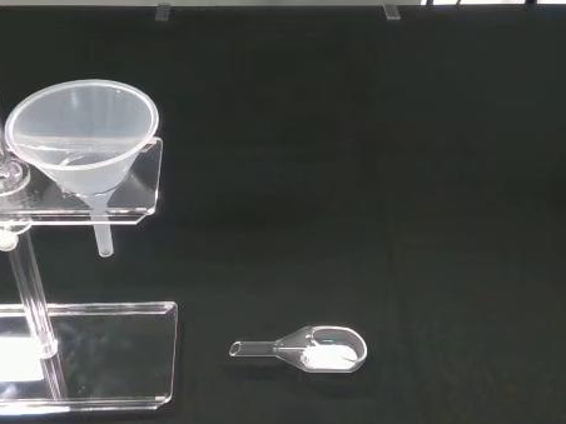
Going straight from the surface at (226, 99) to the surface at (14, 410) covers 43.0 centimeters.
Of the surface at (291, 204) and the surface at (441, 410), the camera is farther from the surface at (291, 204).
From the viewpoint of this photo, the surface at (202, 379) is 58.8 centimeters away.
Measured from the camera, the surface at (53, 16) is 99.1 centimeters away.
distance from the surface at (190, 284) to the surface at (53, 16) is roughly 51.2 centimeters
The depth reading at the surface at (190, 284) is 65.8 centimeters.
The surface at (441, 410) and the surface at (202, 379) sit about 18.0 centimeters from each other.
